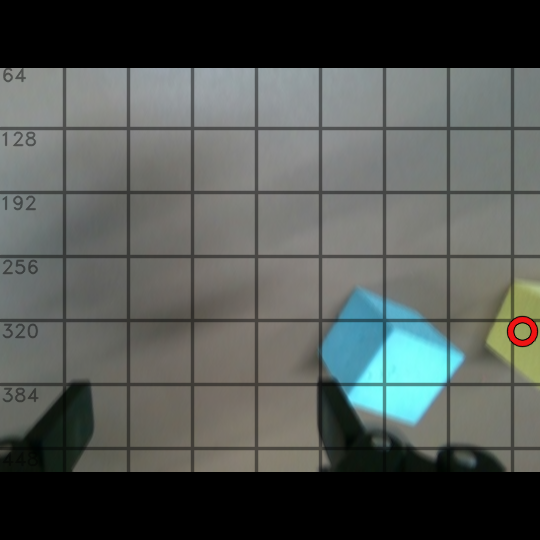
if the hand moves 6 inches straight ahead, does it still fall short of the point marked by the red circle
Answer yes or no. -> no
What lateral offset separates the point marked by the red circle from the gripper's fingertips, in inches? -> I'd say 9.0 inches to the right.
